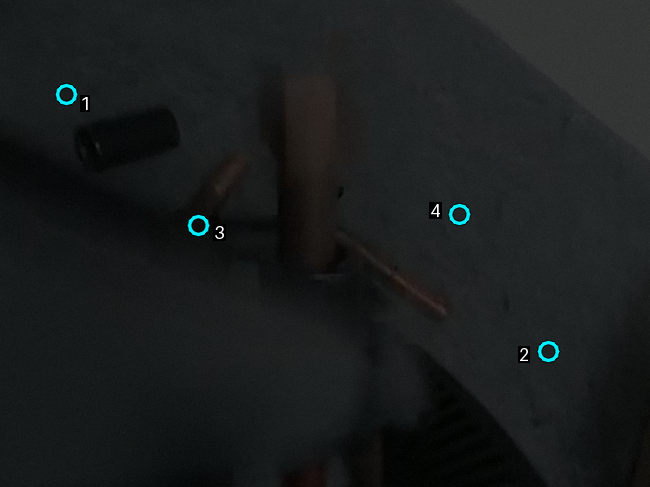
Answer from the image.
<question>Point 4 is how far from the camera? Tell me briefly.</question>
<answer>The image puts point 4 at a depth of 299 mm.</answer>
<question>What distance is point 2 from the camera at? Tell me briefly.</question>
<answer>The distance between the lens and point 2 is 267 mm.</answer>
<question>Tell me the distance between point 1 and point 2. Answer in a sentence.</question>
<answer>The real-world distance between point 1 and point 2 is approximately 220 mm.</answer>
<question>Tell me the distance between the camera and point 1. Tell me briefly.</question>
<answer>In camera coordinates, point 1 has a depth of 246 mm.</answer>
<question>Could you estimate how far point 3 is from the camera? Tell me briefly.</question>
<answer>In camera coordinates, point 3 has a depth of 223 mm.</answer>
